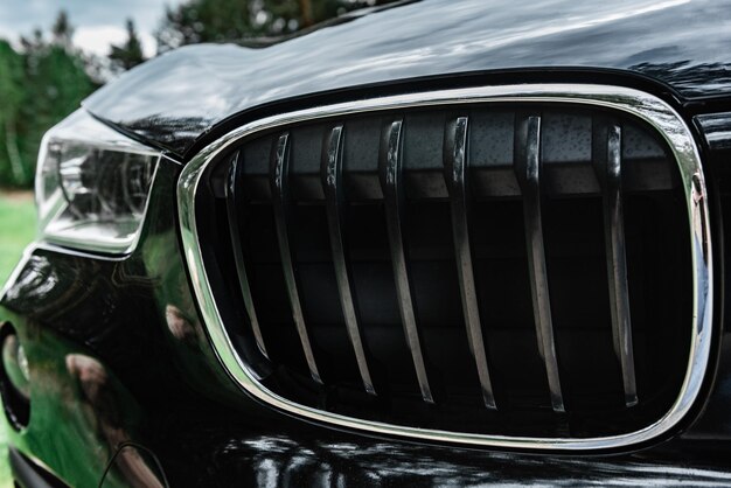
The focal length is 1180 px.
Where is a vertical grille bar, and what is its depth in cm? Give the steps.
Position in the image: (536, 249)
Edges: (524, 118), (555, 410)
Size in the image = √((555 − 524)² + (410 − 118)²) = 294 px
Real size ≈ 20.9 cm
Distance = focal length × real size / size in the image = 1180 × 20.9 / 294 = 83.9 cm
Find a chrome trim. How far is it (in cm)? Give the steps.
Position in the image: (448, 98)
Edges: (187, 257), (710, 248)
Size in the image = √((710 − 187)² + (257 − 248)²) = 523 px
Real size ≈ 36.5 cm
Distance = focal length × real size / size in the image = 1180 × 36.5 / 523 = 82.4 cm
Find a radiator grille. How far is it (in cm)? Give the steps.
Position in the image: (458, 266)
Edges: (199, 242), (693, 287)
Size in the image = √((693 − 199)² + (287 − 242)²) = 496 px
Real size ≈ 37.2 cm
Distance = focal length × real size / size in the image = 1180 × 37.2 / 496 = 88.5 cm
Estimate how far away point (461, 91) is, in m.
0.867
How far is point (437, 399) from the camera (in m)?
0.906
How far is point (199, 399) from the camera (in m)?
0.970
